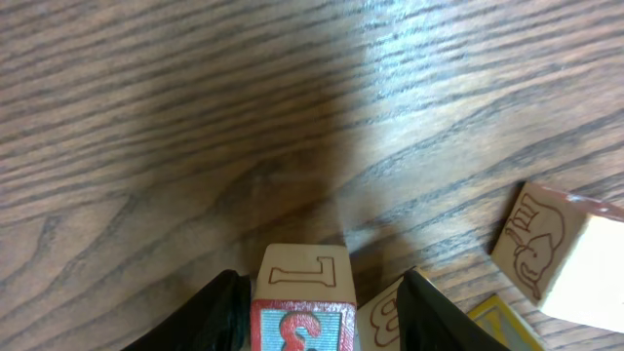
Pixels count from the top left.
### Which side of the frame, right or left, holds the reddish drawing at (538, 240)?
right

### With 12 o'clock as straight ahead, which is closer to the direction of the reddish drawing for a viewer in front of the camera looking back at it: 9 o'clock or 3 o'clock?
9 o'clock

